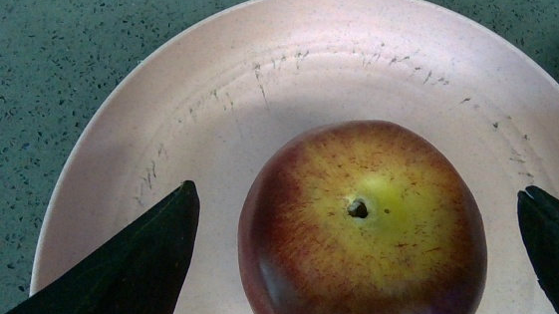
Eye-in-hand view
Query: Left of the end effector or right of it, where's the plate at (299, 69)? Reply in plain English.
Result: Left, judging by the image.
Query: Would moving the gripper 60 millimetres in its pointing direction leave it still before the plate?
Result: yes
Query: How much up-down offset separates the apple from the TCP's approach line in the tool frame? [millimetres] No need to be exact. Reply in plain English.
Result: Approximately 7 millimetres down.
